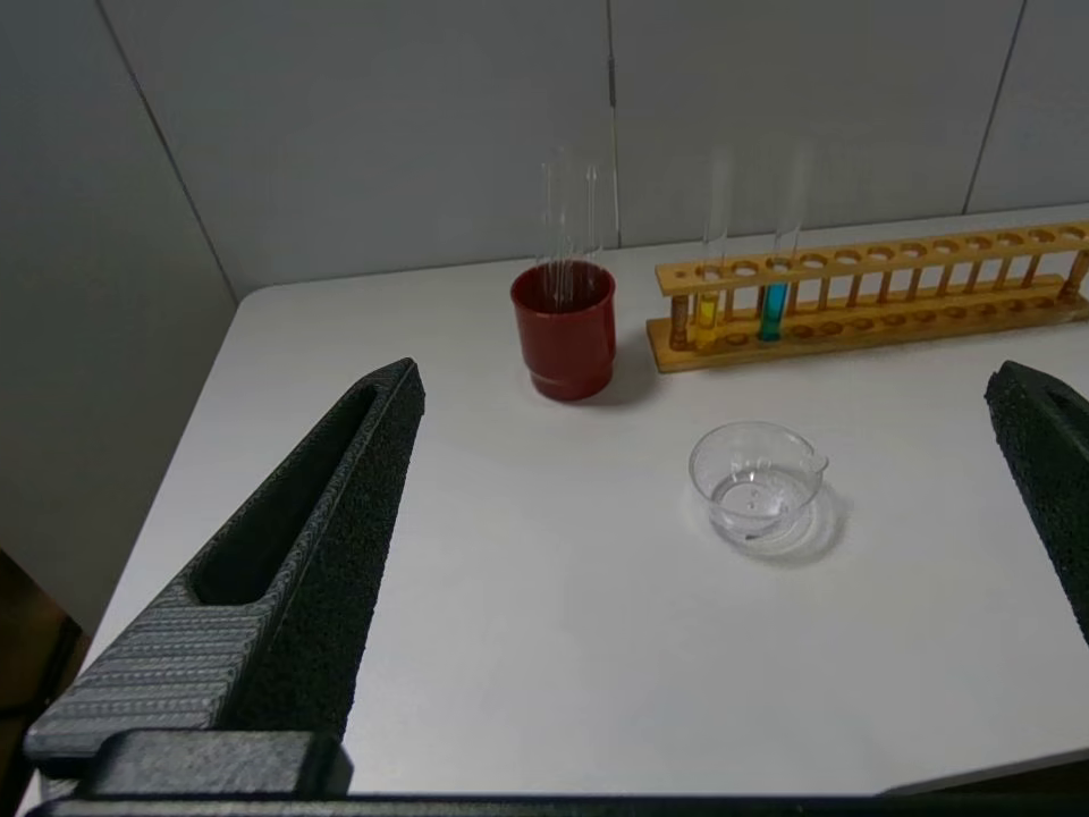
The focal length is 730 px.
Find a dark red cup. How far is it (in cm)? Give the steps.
Location: (566, 336)
Endpoints: (518, 331), (613, 329)
Size in pixels = sqrt((613 - 518)^2 + (331 - 329)^2) = 95 px
Actual size ≈ 7.4 cm
Distance = focal length * actual size / size in pixels = 730 * 7.4 / 95 = 56.9 cm
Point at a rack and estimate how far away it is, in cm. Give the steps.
Location: (934, 298)
Endpoints: (650, 320), (1088, 270)
Size in pixels = sqrt((1088 - 650)^2 + (320 - 270)^2) = 441 px
Actual size ≈ 39.1 cm
Distance = focal length * actual size / size in pixels = 730 * 39.1 / 441 = 64.7 cm
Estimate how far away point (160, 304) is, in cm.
76.1
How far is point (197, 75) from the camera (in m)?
0.622
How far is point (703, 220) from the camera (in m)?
0.783
